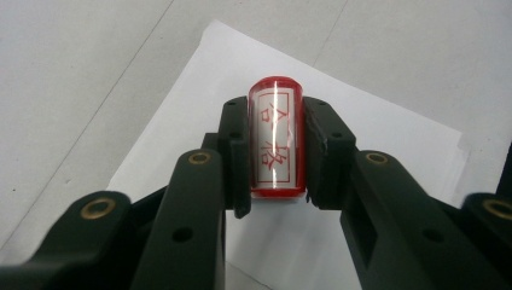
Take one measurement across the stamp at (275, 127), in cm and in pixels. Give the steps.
Real size ≈ 4.9 cm
Edges: (274, 76), (278, 198)
Size in pixels = √((278 - 274)² + (198 - 76)²) = 122 px
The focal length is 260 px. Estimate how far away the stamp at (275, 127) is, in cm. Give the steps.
Distance = focal length · real size / size in pixels = 260 · 4.9 / 122 = 10.4 cm
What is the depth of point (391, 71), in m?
0.143
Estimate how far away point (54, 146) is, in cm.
13.6
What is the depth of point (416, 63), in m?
0.144
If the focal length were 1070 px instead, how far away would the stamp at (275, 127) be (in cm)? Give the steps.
Distance = focal length · real size / size in pixels = 1070 · 4.9 / 122 = 43.0 cm
